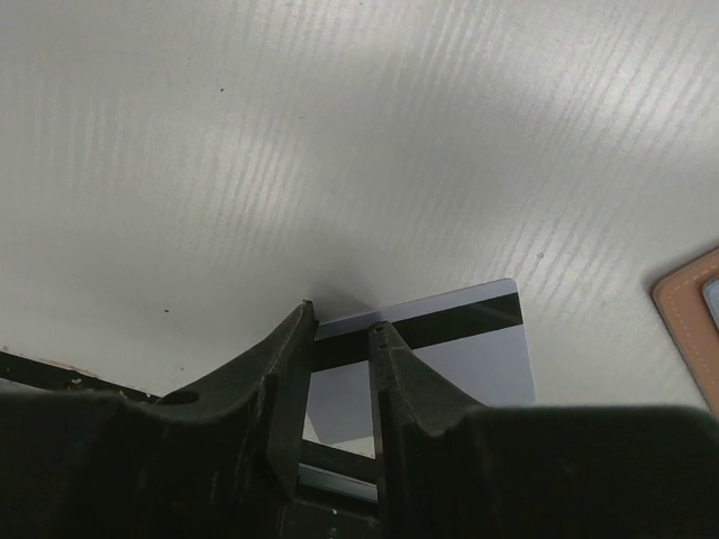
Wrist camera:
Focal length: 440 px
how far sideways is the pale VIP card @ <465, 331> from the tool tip 4.2 cm right
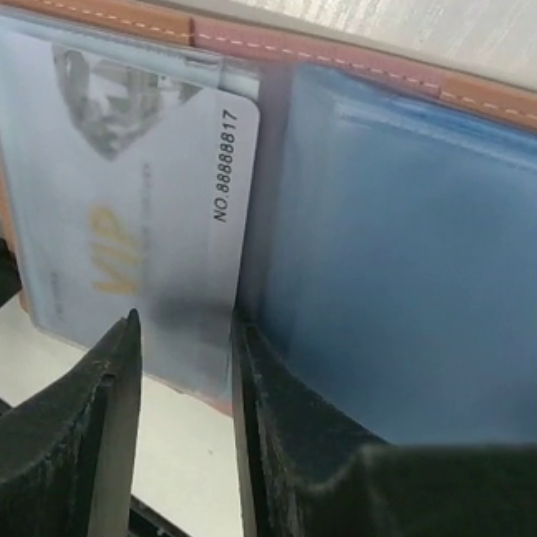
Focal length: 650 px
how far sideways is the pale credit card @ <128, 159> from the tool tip 1.0 cm left
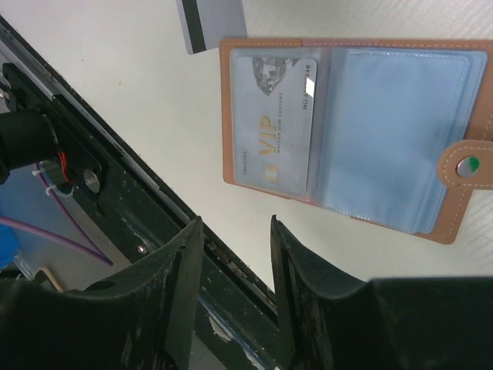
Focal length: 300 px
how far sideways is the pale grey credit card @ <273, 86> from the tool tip 2.2 cm right
